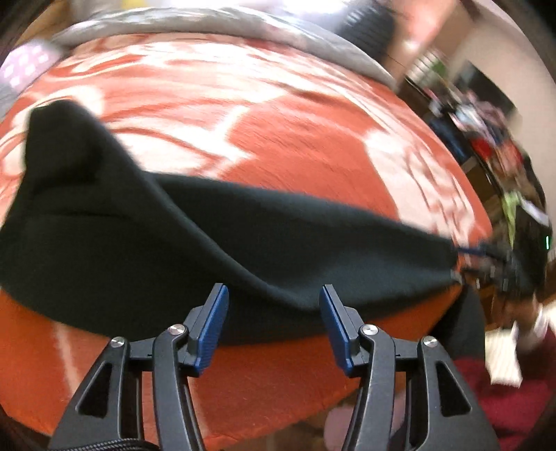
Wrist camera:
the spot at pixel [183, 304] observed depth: 161 mm
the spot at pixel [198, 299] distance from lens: 167 mm
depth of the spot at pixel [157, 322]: 148 mm
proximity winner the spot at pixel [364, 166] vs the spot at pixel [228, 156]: the spot at pixel [228, 156]
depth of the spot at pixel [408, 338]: 231 mm
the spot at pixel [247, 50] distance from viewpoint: 555 mm
